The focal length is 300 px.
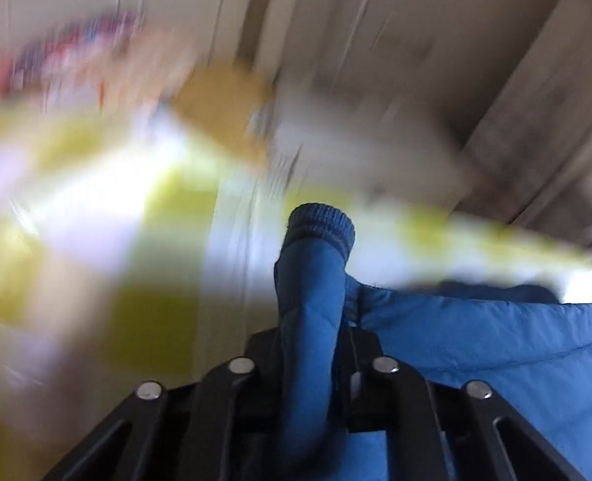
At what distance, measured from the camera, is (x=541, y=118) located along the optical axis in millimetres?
550

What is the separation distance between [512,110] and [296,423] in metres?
0.869

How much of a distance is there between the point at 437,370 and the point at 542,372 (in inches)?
4.25

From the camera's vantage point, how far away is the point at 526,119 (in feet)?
1.888

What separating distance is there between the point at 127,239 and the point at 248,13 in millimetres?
760

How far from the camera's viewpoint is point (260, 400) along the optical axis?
0.239 feet

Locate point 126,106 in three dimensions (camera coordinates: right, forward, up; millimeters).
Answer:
(-319, 457, 244)

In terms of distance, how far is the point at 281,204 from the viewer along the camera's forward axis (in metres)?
0.253

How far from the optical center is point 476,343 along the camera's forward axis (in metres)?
0.158

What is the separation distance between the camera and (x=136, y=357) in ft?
0.491

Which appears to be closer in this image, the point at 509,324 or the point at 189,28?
the point at 509,324

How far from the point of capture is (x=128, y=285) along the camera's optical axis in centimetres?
17.4

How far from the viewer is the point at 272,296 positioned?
199 mm

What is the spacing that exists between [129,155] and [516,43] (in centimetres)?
113.9

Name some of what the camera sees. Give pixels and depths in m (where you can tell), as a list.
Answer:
- blue jacket (512, 352): 0.159 m
- rolled blue sleeve (315, 303)
- ribbed cuff (322, 224)

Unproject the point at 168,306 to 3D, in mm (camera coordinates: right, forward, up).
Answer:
(-80, 175, -42)

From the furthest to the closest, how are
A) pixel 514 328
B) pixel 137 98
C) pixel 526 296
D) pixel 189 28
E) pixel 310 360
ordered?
pixel 189 28 > pixel 137 98 > pixel 526 296 > pixel 514 328 > pixel 310 360

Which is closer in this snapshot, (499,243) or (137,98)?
(499,243)
